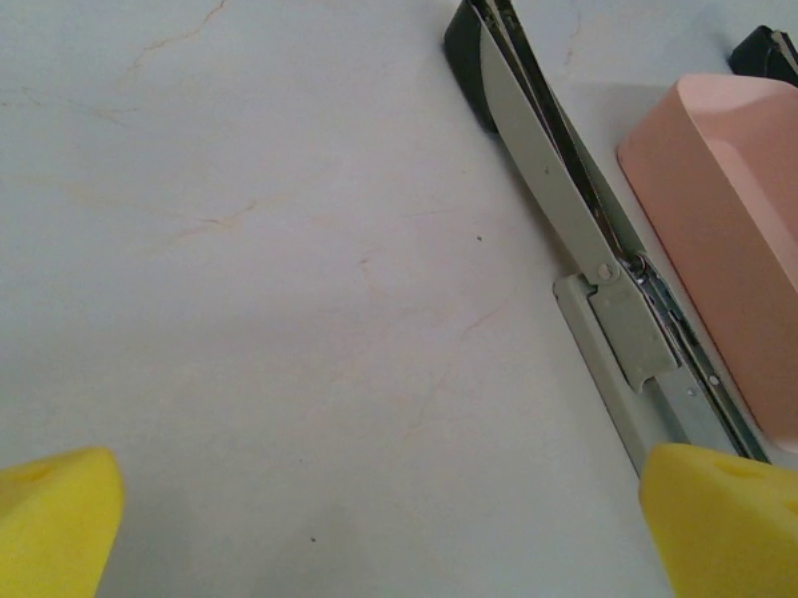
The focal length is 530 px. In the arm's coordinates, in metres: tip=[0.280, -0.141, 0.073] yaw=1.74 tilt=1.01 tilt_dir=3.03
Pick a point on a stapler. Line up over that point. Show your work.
Stapler: at (572, 211)
Going straight down, the gripper lands at: (294, 503)
Gap right in the image ≈ 0.096 m
Gap up in the image ≈ 0.106 m
Image right, in the arm's axes = (cos(yaw), sin(yaw)) = (cos(1.74), sin(1.74)) = (-0.168, 0.986)
Image up, in the arm's axes = (-sin(yaw), cos(yaw)) = (-0.986, -0.168)
Move = gap right * image right + gap up * image up = 0.096 * (-0.168, 0.986) + 0.106 * (-0.986, -0.168) = (-0.121, 0.077) m
Goal = tip + move = (0.280, -0.141) + (-0.121, 0.077) = (0.159, -0.064) m
Length of the move = sqrt((-0.121)^2 + 0.077^2) = 0.143 m
Already lined up (within 0.02 m)? 0.143 >= 0.02, so no
